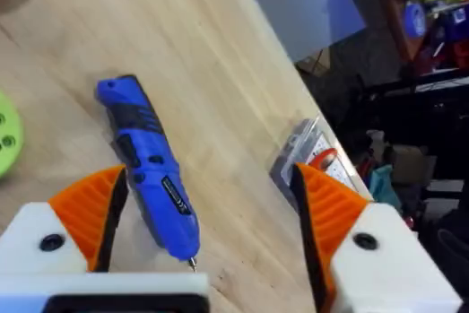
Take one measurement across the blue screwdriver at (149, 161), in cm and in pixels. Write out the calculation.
Actual size ~ 20.2 cm
Edge pixels: (116, 78), (188, 260)
Apparent size = sqrt((188 - 116)**2 + (260 - 78)**2) = 196 px
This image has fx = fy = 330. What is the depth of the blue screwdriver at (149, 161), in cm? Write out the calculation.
Distance from the camera = focal length * actual size / apparent size = 330 * 20.2 / 196 = 34.0 cm
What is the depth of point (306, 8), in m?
1.284
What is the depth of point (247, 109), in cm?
46.7
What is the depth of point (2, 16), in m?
0.283
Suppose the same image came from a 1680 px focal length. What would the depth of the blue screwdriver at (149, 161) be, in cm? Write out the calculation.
Distance from the camera = focal length * actual size / apparent size = 1680 * 20.2 / 196 = 173.1 cm
